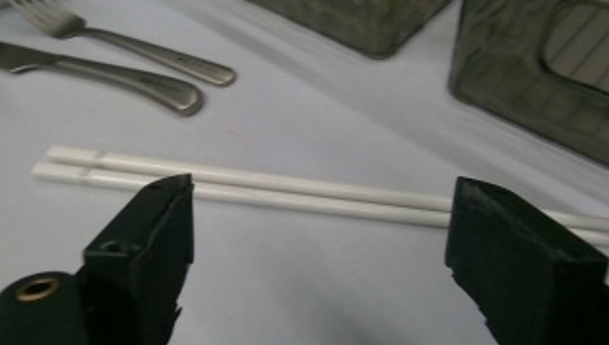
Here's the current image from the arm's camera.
distance from the chopsticks at column 305, row 190 to the fork at column 152, row 51? Answer in m.
0.136 meters

If I'm looking through this camera, how far away is the fork at column 152, row 51? Answer in m.
0.240 meters

camera to pixel column 604, row 99 distance pls
Answer in m.
0.144 meters

Is the gap between the camera and the chopsticks at column 305, row 190 smaller than 0.4 meters? Answer yes or no.
yes

